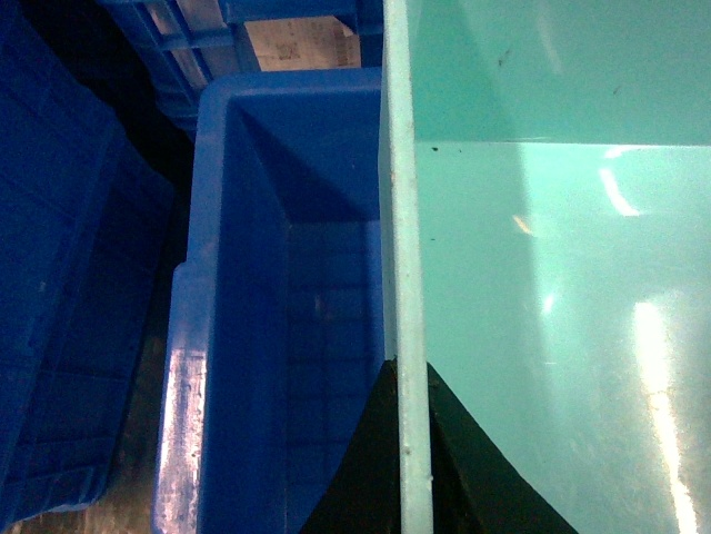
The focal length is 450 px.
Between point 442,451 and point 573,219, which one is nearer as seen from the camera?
point 442,451

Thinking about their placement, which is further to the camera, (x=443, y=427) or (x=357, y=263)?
(x=357, y=263)

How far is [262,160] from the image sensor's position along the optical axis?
0.34 metres

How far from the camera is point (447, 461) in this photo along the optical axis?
0.234 ft

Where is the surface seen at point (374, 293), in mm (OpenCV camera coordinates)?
(8, 14, 397)

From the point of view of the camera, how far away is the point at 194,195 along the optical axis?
0.25 m

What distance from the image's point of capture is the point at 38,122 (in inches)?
13.96

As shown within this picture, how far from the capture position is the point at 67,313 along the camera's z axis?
0.39 metres

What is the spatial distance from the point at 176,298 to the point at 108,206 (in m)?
0.29

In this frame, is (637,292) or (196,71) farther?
(196,71)

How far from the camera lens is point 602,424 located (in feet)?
0.53

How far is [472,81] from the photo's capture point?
150 mm

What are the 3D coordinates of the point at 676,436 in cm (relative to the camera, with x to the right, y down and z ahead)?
(11.2, 5.8, 16.1)

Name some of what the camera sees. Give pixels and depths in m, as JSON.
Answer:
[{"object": "paper label", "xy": [301, 46], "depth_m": 0.309}]

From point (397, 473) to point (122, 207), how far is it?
48.4 cm

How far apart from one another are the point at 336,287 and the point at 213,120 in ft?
0.61

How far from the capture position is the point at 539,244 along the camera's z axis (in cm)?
17.5

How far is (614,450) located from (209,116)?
0.852 feet
